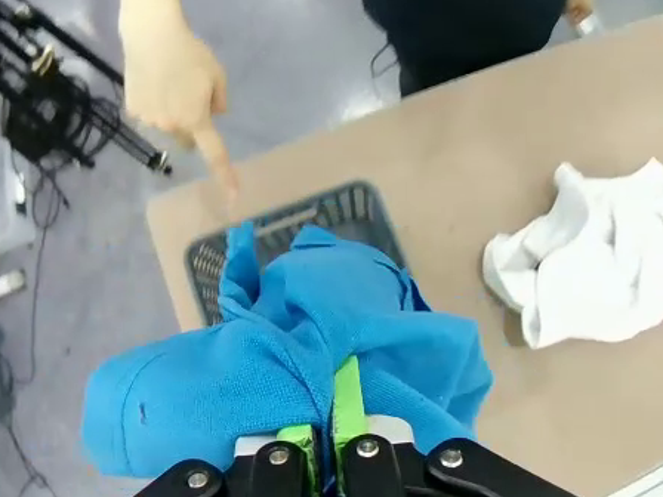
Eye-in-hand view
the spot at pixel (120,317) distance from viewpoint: 1.61 meters.
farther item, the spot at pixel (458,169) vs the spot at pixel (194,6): The spot at pixel (194,6).
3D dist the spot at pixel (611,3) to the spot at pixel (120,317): 2.02 meters.
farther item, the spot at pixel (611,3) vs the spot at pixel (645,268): The spot at pixel (611,3).
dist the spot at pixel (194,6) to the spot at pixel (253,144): 0.63 meters.
